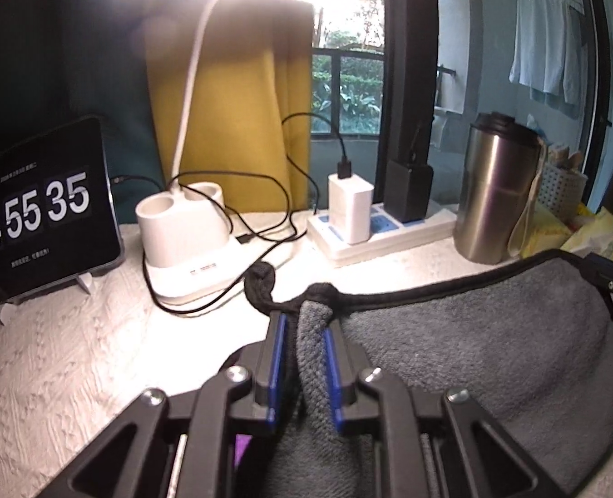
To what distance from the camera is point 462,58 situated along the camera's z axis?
1497mm

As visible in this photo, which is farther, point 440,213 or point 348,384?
point 440,213

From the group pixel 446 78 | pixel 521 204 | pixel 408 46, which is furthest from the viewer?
pixel 446 78

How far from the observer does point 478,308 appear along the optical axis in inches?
5.72

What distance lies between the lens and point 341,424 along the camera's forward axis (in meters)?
0.07

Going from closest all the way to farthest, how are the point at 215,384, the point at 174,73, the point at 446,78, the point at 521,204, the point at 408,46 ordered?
the point at 215,384, the point at 174,73, the point at 521,204, the point at 408,46, the point at 446,78

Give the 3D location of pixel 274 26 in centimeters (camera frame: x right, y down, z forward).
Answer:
(-2.8, -20.2, 19.1)

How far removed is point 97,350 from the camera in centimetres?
17.3

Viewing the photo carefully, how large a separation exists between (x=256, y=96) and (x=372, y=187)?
13.8cm

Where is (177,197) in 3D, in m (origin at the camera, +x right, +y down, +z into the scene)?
(-0.126, -0.051, 0.250)

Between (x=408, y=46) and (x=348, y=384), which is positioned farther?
(x=408, y=46)

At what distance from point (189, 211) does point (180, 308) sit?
0.09 metres

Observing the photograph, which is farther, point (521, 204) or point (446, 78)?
point (446, 78)

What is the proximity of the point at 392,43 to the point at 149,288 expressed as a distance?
19.50 inches

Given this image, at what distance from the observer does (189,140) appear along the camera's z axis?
0.805 feet

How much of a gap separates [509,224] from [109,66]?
1.548 ft

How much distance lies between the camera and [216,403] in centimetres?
6.3

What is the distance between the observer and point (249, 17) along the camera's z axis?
17.5 centimetres

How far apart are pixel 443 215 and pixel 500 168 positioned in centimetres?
11.3

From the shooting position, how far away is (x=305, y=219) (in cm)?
34.1

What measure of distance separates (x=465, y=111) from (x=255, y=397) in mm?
2322

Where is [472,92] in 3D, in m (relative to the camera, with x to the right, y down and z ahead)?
(1.268, -1.194, 1.598)

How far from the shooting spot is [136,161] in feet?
0.91
